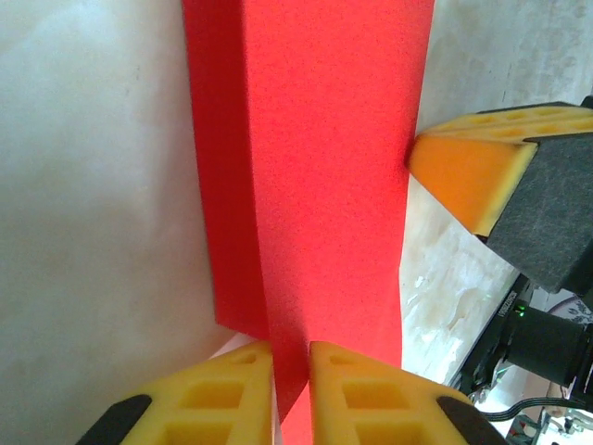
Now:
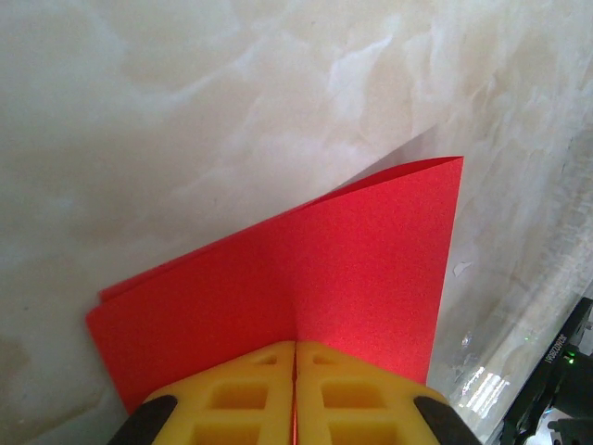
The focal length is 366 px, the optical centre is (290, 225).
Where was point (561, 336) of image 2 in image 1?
[512, 292]
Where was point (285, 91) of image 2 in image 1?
out of view
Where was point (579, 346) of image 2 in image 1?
[530, 302]
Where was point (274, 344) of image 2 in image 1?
on the gripper
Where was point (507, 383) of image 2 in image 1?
[462, 328]
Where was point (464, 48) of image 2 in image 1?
out of view
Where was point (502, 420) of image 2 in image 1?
[459, 371]
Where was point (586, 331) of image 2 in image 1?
[535, 291]
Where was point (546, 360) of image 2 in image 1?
[498, 314]
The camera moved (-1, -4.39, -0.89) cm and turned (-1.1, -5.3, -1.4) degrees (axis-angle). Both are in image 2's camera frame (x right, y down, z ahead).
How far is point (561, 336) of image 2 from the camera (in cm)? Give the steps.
Match in image 1: (512, 292)
Lens distortion: small
Without the rotation = (512, 292) rotated by (1.1, 5.3, 1.4) degrees = (559, 295)
Shift in y = 295 - 336 = -41 px
Pixels from centre = 295 - 225 = 70 px
Depth = (focal length * move down - pixels from centre * move ahead) / shift = (366 * (-4.39) - 70 * (-0.89)) / (-41) = (-1606.74 - (-62.3)) / (-41) = -1544.44 / (-41) = 37.7 cm
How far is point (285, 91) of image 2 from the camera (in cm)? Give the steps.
Match in image 1: out of view, so can't triangulate
Depth: about 6.9 cm
